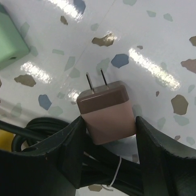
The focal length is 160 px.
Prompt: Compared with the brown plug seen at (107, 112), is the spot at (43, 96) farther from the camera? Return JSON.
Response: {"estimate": true}

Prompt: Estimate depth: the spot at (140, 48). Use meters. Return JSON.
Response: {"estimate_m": 0.138}

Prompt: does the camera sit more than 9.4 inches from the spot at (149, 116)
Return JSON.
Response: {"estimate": false}

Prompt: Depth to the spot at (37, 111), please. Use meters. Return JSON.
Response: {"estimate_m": 0.162}

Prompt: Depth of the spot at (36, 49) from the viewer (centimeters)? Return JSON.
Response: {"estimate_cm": 14.6}

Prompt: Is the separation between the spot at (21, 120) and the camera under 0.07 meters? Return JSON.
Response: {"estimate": false}

